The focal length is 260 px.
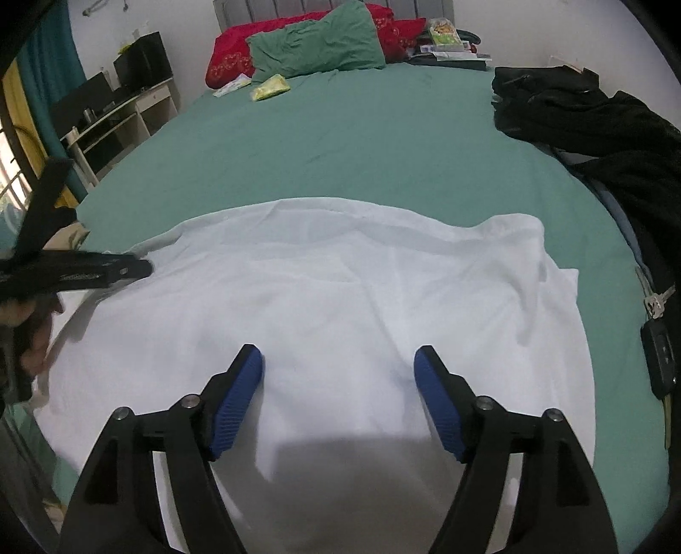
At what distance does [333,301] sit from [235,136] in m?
0.408

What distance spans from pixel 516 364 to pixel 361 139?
0.292 m

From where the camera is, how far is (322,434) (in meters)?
0.104

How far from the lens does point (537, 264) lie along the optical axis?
12.6 cm

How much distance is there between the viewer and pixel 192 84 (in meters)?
1.260

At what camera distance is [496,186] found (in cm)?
20.2

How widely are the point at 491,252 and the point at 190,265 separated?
219 millimetres

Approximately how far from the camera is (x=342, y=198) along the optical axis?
20.5cm

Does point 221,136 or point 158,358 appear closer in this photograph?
point 158,358

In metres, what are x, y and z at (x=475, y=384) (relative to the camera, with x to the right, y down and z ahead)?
(0.065, 0.048, 0.105)

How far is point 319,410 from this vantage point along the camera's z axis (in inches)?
4.32

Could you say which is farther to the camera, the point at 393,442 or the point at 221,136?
the point at 221,136

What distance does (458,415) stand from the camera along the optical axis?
67 millimetres

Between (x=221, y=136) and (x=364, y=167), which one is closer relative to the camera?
(x=364, y=167)

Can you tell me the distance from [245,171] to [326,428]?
0.947 feet

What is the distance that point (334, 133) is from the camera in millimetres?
313

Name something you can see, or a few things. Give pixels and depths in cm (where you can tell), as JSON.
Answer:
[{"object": "small yellow packet", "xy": [270, 88], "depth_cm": 56.7}, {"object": "white garment", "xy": [341, 298], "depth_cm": 14.5}, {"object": "wide bed", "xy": [383, 141], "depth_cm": 27.9}, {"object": "green pillow", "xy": [315, 47]}, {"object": "red pillow", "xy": [230, 56]}]

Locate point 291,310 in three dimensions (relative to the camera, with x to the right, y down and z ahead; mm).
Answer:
(-26, 16, 144)
